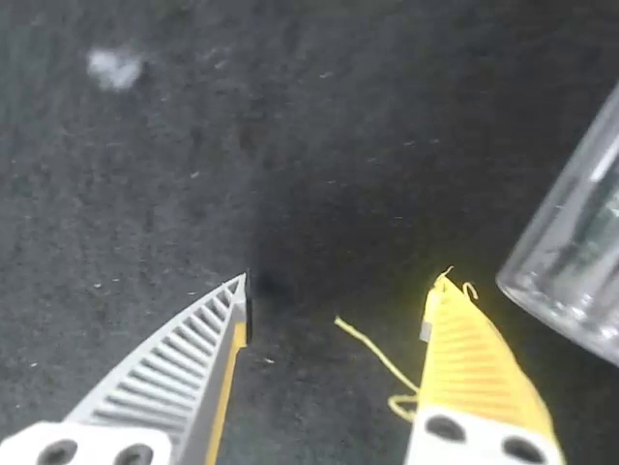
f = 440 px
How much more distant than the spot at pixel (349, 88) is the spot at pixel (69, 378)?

0.023 m.

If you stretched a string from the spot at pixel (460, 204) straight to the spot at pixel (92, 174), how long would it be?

0.105 m.

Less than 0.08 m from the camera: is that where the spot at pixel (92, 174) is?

No.

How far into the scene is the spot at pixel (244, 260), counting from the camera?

0.130 m.

